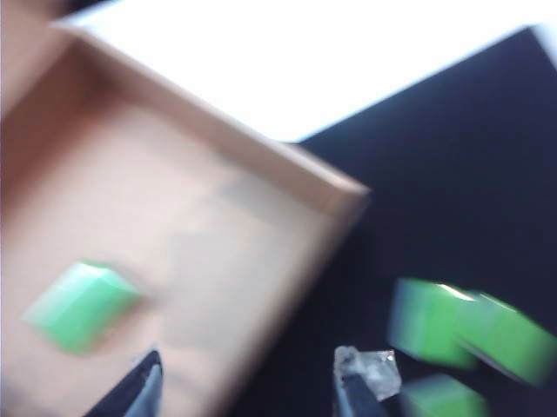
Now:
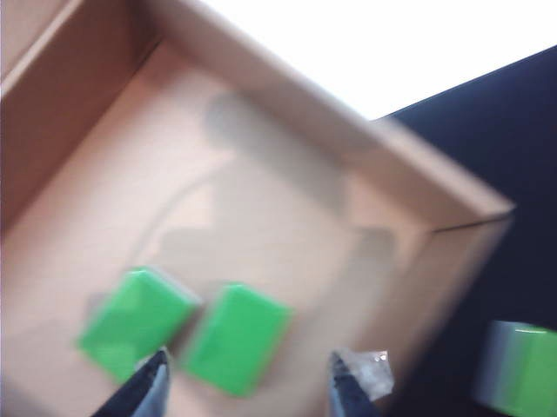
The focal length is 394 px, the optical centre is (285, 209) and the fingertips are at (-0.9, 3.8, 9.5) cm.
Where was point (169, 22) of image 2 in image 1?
[112, 76]
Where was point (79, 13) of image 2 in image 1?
[45, 73]
